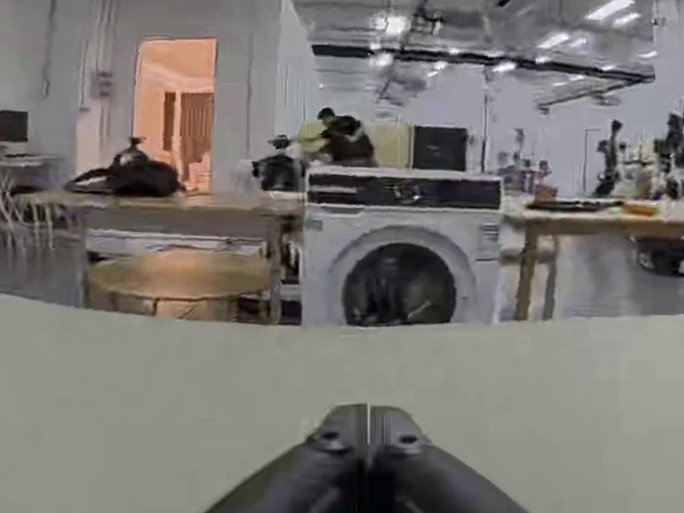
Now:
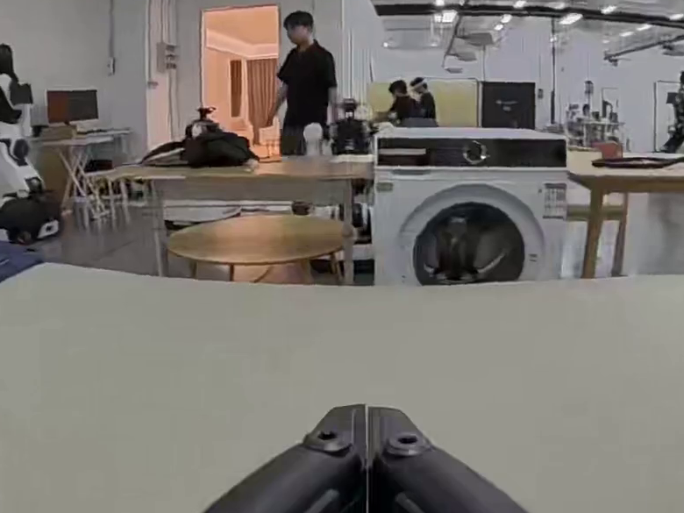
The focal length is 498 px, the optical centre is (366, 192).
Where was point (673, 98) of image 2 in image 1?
[603, 146]
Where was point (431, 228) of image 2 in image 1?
[360, 268]
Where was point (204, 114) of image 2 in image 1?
[135, 144]
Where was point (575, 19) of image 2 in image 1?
[509, 68]
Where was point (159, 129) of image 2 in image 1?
[88, 156]
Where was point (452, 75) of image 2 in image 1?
[384, 119]
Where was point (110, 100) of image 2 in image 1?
[41, 124]
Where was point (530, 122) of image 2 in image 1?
[462, 166]
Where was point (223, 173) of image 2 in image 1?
[151, 203]
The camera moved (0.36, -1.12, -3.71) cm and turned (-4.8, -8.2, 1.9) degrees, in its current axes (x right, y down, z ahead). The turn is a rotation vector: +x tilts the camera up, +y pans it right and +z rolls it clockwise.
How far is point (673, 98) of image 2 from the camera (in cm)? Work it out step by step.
In image 1: (603, 146)
Lens distortion: too large to triangulate
Depth ≈ 579.0 cm
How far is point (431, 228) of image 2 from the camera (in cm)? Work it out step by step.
In image 1: (360, 268)
Lens distortion: small
Corrected for the turn = (360, 268) rotated by (4.8, 8.2, -1.9) degrees = (433, 225)
Parallax in y = 225 − 228 = -3 px, too small to triangulate
Depth ≈ 151.3 cm
